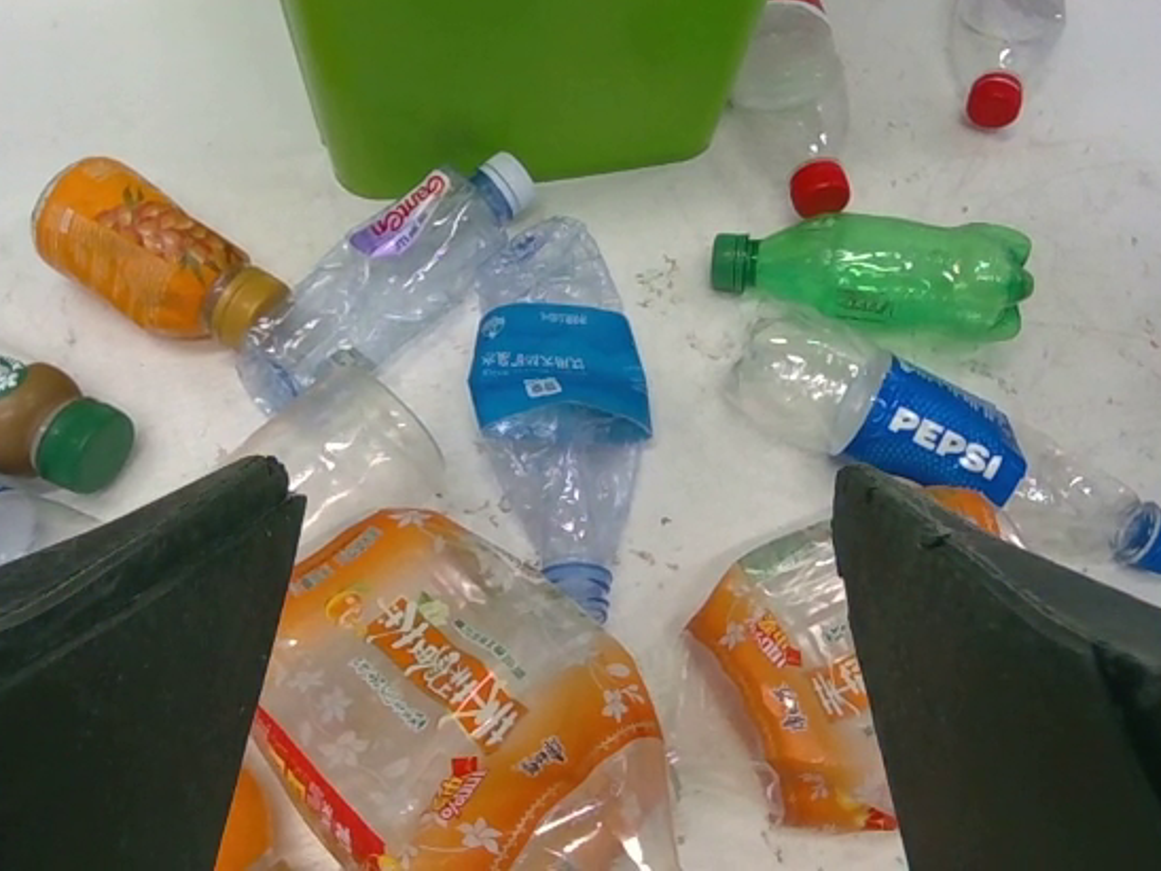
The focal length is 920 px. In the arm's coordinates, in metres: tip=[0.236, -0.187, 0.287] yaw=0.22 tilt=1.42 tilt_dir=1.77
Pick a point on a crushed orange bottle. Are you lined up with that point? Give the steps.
Crushed orange bottle: at (441, 704)
Where the gripper would land if it went straight down: (513, 693)
Gap right in the image: about -0.022 m
Gap up in the image: about -0.004 m
Image right, in the arm's axes = (cos(yaw), sin(yaw)) = (cos(0.22), sin(0.22)) = (0.976, 0.218)
Image up, in the arm's axes = (-sin(yaw), cos(yaw)) = (-0.218, 0.976)
Move = gap right * image right + gap up * image up = -0.022 * (0.976, 0.218) + (-0.004) * (-0.218, 0.976) = (-0.021, -0.009) m
Target = tip + move = (0.236, -0.187) + (-0.021, -0.009) = (0.215, -0.196) m
Length of the move = sqrt((-0.021)^2 + (-0.009)^2) = 0.023 m
Lined up (within 0.02 m)? 0.023 >= 0.02, so no
